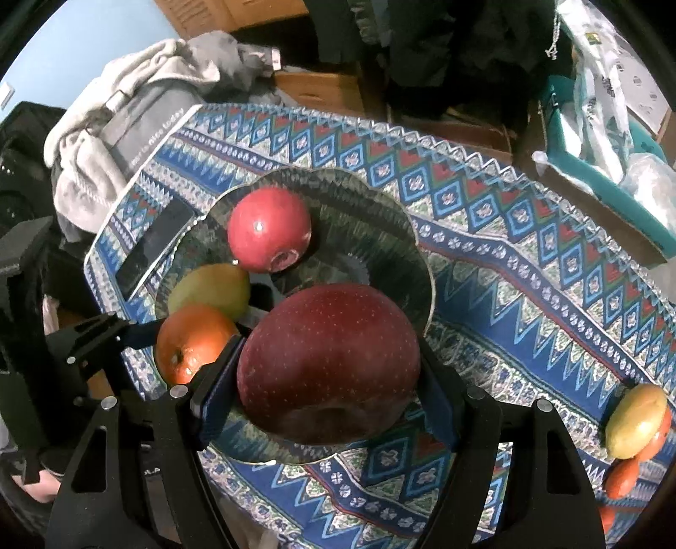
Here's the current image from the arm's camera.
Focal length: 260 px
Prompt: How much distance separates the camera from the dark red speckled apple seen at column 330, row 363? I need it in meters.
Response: 0.072 meters

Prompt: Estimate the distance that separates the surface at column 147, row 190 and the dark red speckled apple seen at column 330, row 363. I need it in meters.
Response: 0.458 meters

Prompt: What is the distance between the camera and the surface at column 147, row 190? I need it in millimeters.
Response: 359 millimeters

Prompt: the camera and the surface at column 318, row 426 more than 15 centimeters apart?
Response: No

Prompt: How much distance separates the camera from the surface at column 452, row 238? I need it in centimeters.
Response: 20.0 centimeters

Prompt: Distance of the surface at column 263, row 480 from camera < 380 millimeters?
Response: Yes

